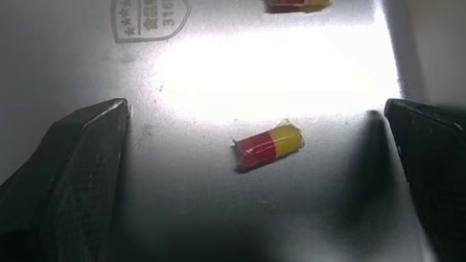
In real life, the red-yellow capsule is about 2 cm long.
